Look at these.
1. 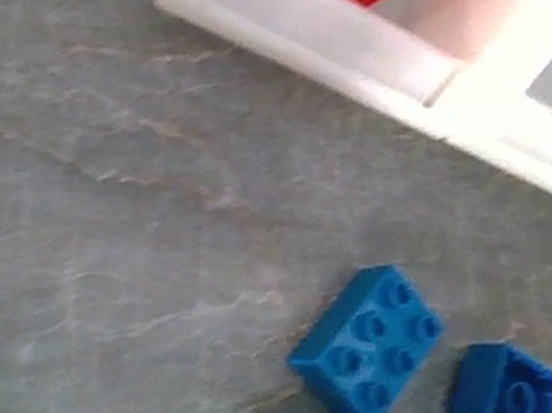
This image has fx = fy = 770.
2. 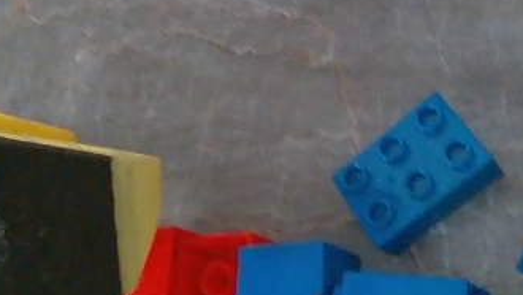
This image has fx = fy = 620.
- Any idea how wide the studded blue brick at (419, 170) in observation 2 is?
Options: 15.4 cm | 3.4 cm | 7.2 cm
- 3.4 cm
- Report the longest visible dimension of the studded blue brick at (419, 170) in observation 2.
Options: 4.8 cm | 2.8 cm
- 4.8 cm
